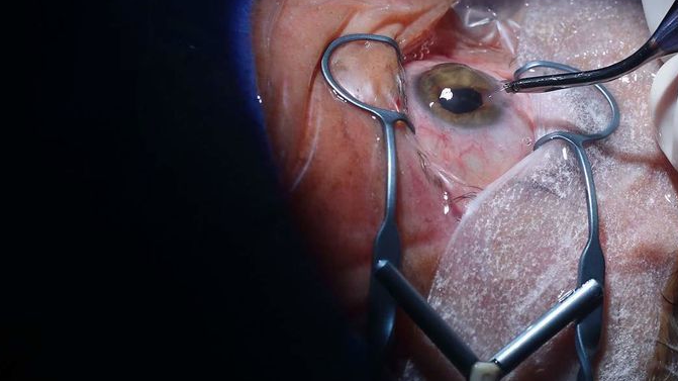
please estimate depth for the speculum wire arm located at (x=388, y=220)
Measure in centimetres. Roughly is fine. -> 13
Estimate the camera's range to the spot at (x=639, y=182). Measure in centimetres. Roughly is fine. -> 15
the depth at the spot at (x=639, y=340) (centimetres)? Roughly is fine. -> 14
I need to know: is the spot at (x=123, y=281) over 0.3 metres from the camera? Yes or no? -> No
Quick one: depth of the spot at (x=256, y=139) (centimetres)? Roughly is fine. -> 13
